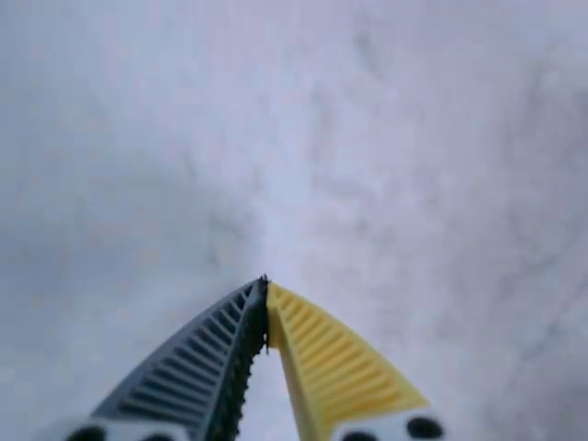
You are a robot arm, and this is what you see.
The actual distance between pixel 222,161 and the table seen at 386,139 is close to 4.8 centimeters.
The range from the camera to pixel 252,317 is 11.0 centimeters.
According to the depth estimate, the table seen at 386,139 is 11.9 centimeters from the camera.
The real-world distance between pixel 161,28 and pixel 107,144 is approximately 3.7 centimeters.
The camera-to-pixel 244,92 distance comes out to 11.7 centimeters.
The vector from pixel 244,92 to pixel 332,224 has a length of 4.6 centimeters.
